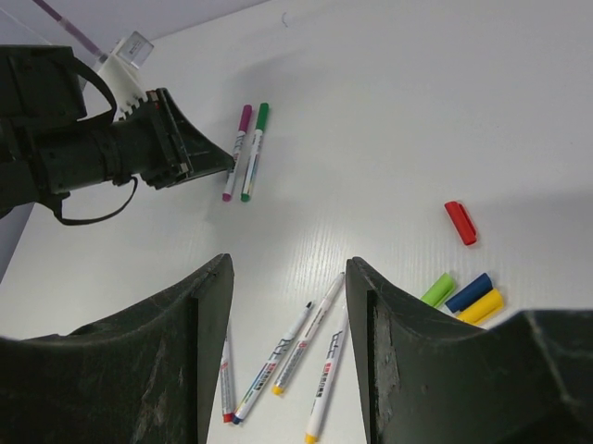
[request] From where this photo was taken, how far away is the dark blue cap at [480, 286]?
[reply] 29.2cm
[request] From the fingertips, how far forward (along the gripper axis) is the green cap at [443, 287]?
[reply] 6.8cm
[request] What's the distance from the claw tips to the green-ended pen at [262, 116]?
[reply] 36.6cm
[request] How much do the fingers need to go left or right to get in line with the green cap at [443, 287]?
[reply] right 12.0cm
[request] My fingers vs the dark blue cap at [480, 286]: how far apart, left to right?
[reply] right 14.6cm
